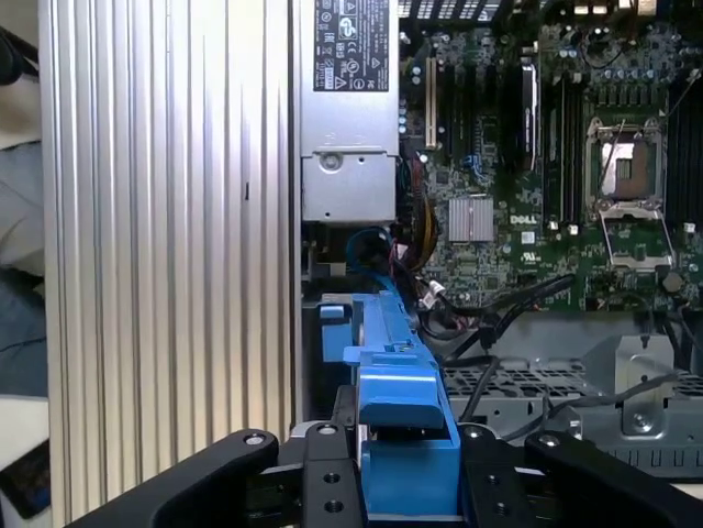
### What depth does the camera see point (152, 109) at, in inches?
17.7 in

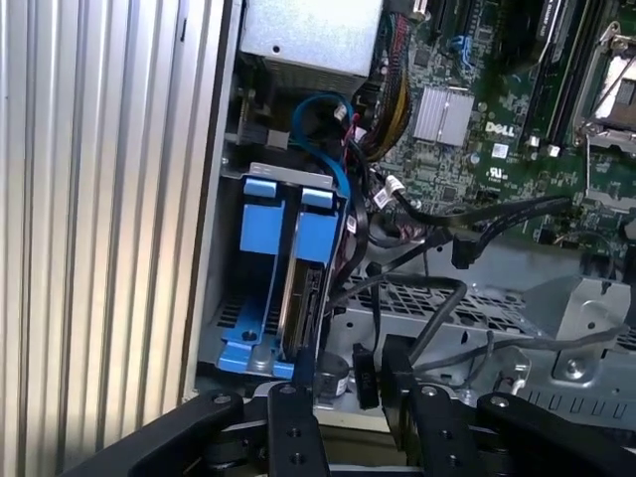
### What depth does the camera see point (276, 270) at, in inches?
10.1 in

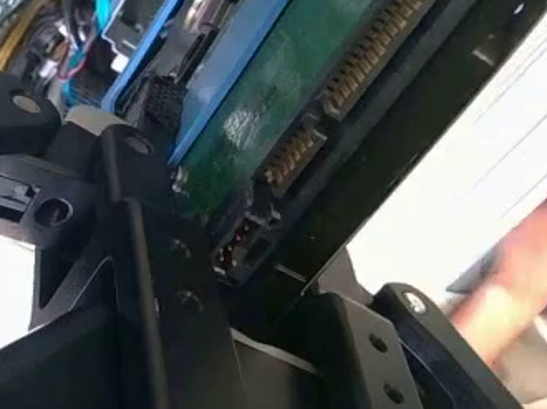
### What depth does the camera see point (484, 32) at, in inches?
3.5 in

